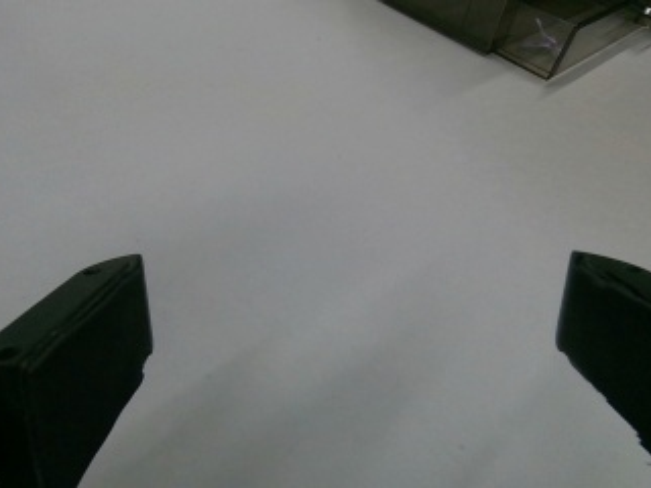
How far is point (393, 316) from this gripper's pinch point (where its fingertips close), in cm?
4.0

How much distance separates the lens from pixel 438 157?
0.202 m

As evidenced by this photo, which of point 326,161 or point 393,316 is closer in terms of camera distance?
point 393,316

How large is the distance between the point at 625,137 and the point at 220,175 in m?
0.202

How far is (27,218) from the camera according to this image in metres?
0.155

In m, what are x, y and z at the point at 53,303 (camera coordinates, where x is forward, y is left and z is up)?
(0.068, 0.043, -0.009)

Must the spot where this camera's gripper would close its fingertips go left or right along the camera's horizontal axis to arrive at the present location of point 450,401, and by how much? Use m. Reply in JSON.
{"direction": "right", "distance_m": 0.031}

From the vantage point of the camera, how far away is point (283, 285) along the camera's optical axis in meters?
0.149

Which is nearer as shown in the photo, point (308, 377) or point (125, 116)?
point (308, 377)

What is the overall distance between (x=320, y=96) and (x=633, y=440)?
0.185 meters

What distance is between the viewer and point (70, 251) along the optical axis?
0.148m

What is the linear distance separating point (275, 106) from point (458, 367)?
0.480 ft

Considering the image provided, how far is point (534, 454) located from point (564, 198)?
114 mm

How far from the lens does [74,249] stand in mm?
148

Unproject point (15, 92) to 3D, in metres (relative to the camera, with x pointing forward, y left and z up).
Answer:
(0.202, 0.147, 0.072)

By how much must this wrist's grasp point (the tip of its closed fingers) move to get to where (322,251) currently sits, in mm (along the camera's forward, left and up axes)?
(46, 6, 5)

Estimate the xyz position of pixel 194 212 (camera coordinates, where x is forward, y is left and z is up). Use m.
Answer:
(0.165, 0.050, 0.012)

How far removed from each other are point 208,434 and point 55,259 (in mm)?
81

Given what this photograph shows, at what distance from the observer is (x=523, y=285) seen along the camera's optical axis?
0.524 feet

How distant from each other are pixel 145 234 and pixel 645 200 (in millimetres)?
209

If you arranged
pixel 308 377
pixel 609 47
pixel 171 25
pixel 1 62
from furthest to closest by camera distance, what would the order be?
pixel 609 47 > pixel 171 25 > pixel 1 62 > pixel 308 377

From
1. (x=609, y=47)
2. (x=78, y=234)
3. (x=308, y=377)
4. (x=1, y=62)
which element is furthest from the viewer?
(x=609, y=47)

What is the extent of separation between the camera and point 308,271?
0.503 feet

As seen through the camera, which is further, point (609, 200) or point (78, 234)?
point (609, 200)

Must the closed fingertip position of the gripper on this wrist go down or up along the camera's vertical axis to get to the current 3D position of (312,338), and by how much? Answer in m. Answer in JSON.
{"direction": "down", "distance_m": 0.022}

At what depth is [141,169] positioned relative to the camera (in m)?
0.177

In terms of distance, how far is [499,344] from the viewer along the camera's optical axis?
0.143m
